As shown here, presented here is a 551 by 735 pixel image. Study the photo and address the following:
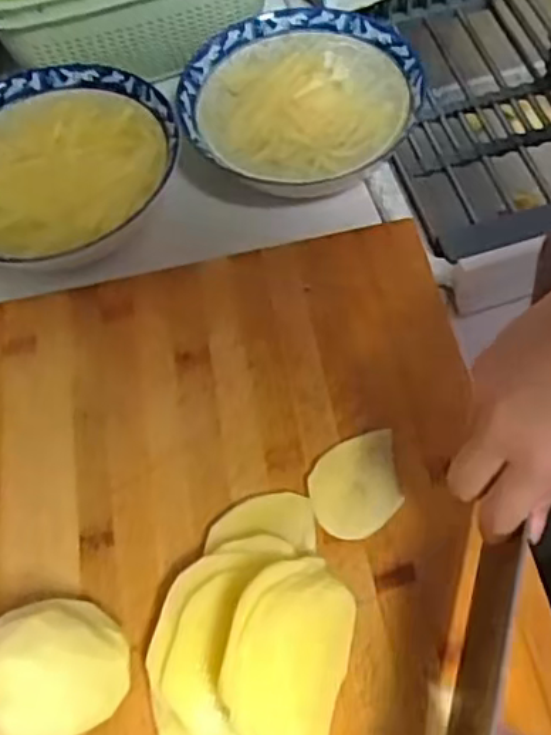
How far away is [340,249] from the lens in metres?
0.55

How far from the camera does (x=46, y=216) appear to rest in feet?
1.84

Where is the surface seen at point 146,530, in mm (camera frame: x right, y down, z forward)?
(-70, 89, 476)

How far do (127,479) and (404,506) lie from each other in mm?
160

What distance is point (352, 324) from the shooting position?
1.718 ft

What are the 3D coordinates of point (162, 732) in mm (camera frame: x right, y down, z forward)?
(-52, 172, 419)

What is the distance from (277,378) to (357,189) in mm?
165

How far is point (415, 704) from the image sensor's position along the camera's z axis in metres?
0.42

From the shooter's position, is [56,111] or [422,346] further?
[56,111]

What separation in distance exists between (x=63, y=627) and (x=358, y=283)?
26.8 cm

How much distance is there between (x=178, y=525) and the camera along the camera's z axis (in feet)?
1.56

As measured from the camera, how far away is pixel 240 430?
50.0cm

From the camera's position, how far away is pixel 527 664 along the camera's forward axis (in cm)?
41.7

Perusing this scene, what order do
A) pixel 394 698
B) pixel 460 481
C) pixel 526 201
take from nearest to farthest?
pixel 460 481
pixel 394 698
pixel 526 201

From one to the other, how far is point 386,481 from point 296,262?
16.5 cm

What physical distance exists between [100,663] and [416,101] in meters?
0.41

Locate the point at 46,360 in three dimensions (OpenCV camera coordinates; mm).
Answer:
(-145, -7, 539)

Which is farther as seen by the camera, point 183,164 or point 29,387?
point 183,164

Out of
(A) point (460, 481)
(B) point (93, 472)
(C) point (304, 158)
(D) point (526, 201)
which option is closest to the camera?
(A) point (460, 481)

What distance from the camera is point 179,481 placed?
1.600 ft

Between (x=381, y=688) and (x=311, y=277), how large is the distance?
0.823 feet

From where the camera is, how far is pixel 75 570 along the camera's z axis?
471 mm

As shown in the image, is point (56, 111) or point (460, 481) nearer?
point (460, 481)
